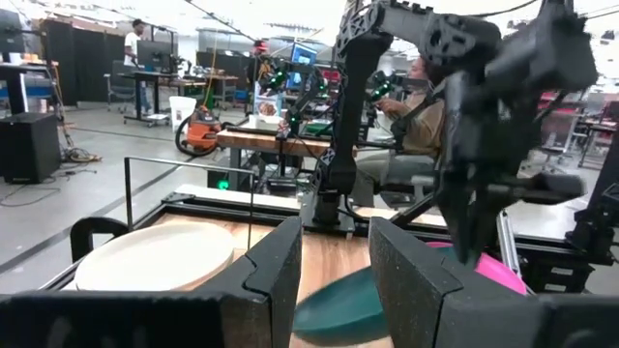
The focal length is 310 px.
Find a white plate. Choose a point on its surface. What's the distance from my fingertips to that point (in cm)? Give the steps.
Where the fingertips would meet: at (340, 231), depth ≈ 11.0 cm
White plate: at (168, 255), depth ≈ 41.9 cm
Forward = object depth − fingertip depth = 41.9 − 11.0 = 30.9 cm
Right of the fingertips ≈ -20.2 cm
Down from the fingertips ≈ 8.7 cm
Straight-line distance = √(forward² + right² + down²) = √(30.9² + (-20.2)² + 8.7²) = 37.9 cm
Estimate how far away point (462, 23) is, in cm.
34.0
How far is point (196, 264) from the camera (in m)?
0.392
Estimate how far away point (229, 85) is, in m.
4.891
